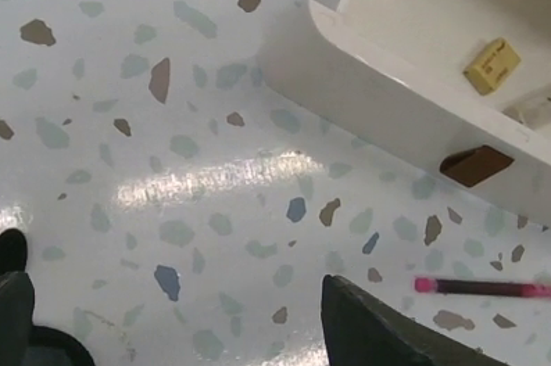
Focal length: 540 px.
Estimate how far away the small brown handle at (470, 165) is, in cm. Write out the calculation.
True span ~ 3.3 cm
Edges: (449, 177), (498, 151)
Span in pixels = sqrt((498 - 449)**2 + (177 - 151)**2) = 55 px
Depth = focal length * true span / span in pixels = 540 * 3.3 / 55 = 32.4 cm
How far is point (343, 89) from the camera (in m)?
0.298
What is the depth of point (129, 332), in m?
0.297
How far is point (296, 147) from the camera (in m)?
0.334
